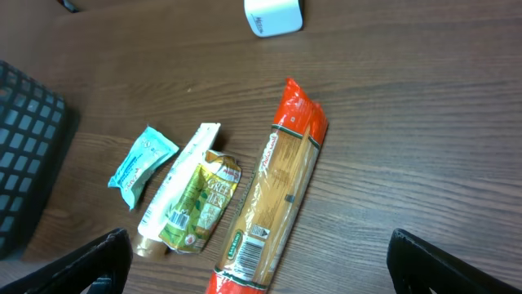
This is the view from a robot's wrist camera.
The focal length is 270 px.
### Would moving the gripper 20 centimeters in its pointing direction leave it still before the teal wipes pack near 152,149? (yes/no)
Yes

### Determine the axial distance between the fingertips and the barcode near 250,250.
Around 14.6 centimeters forward.

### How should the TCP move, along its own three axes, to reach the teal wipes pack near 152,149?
The TCP reaches the teal wipes pack near 152,149 after a tool-frame translation of 17.7 centimeters to the left, 11.6 centimeters down and 32.1 centimeters forward.

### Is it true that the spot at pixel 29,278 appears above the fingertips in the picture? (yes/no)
No.

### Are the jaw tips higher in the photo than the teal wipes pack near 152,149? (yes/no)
No.

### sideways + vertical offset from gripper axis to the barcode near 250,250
In the gripper frame, pointing the fingers straight at the barcode near 250,250 calls for a shift of 1.0 centimeters to the left and 15.5 centimeters down.

